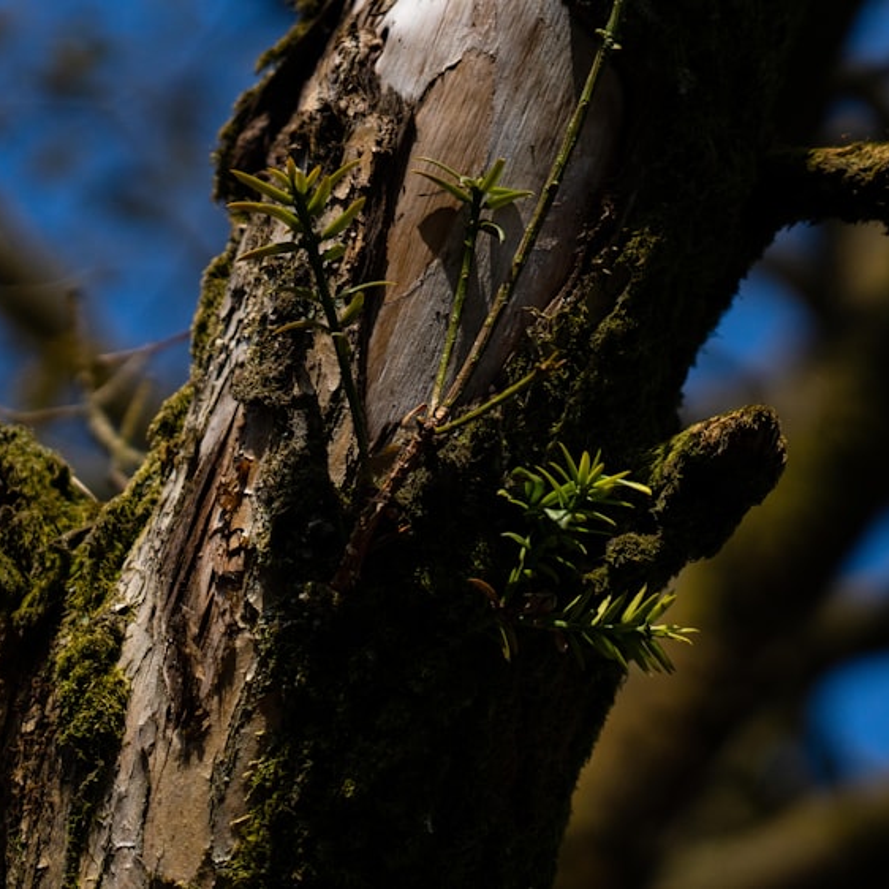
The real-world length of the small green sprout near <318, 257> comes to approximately 10 cm.
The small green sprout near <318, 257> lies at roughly 59 cm from the camera.
